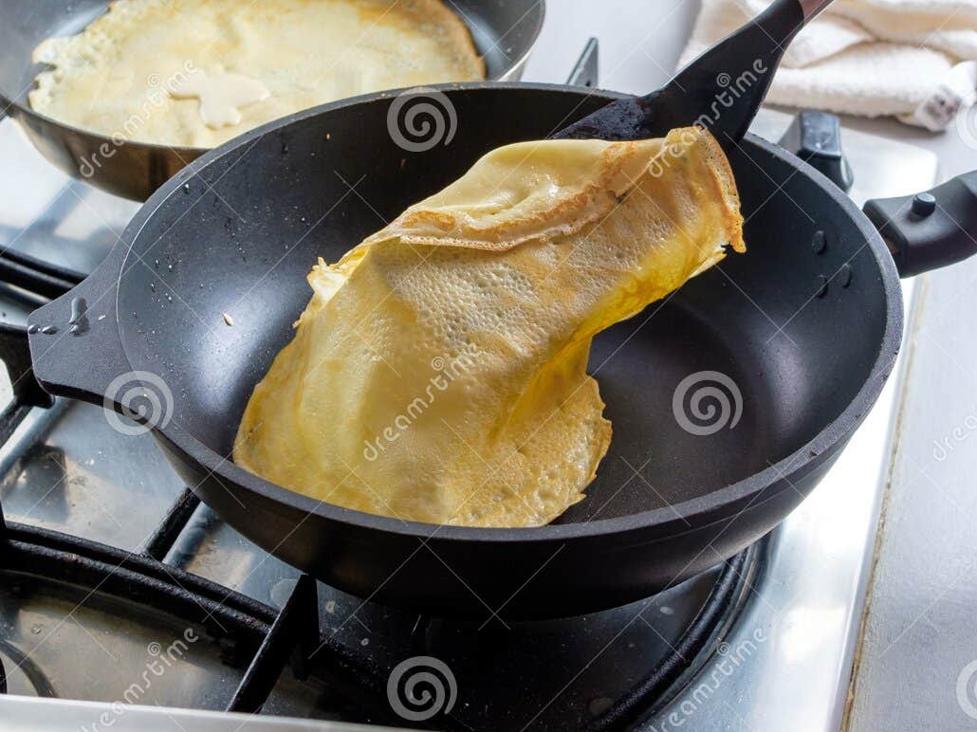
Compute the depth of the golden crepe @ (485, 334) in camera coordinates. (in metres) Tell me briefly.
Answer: Roughly 0.599 metres.
